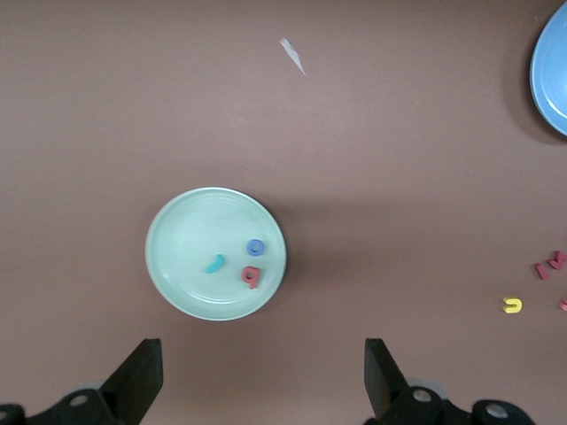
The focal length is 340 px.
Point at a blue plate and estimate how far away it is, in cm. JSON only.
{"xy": [547, 75], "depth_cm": 45.2}
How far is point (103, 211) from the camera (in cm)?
49.8
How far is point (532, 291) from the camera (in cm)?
52.6
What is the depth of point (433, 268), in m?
0.518
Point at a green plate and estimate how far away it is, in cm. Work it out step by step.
Location: (207, 223)
Edges: (145, 254), (285, 254)
Apparent span = 285 - 145 = 140 px
Real span ≈ 19.9 cm
Depth = focal length · real span / apparent span = 340 · 19.9 / 140 = 48.3 cm
